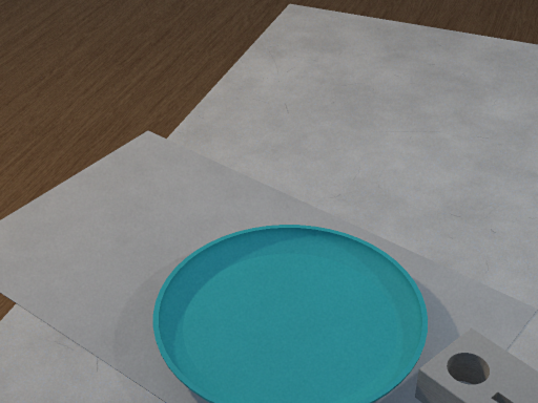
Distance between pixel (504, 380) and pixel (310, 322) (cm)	16
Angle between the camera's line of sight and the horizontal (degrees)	37
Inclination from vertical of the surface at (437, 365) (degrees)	90
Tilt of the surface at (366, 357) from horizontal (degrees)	0
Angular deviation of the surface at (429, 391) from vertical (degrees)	0
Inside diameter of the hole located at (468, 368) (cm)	3
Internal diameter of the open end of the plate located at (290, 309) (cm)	20
